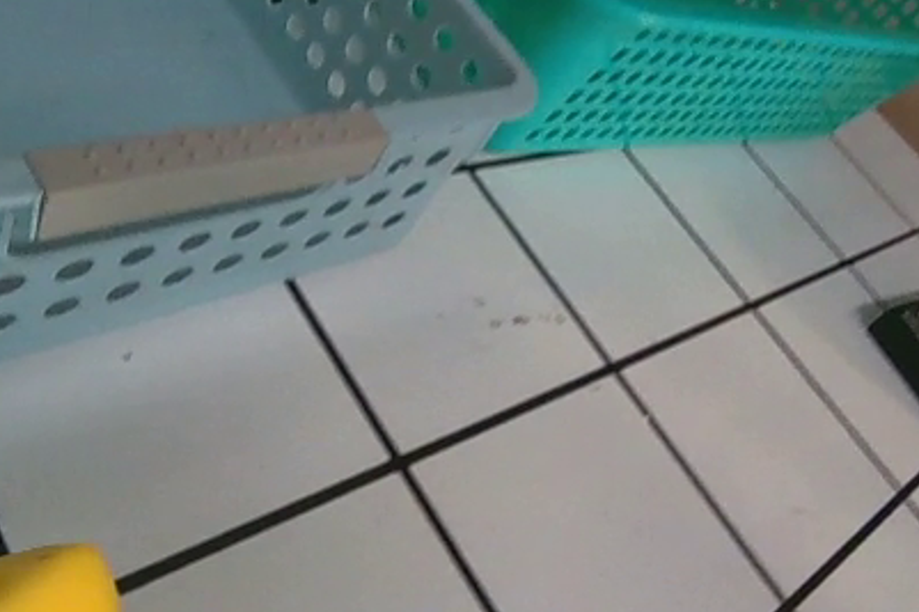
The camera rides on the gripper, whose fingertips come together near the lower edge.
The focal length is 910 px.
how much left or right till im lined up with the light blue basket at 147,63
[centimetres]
Left: 13.9 centimeters.
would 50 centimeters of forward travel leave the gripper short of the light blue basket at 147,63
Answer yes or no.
No.
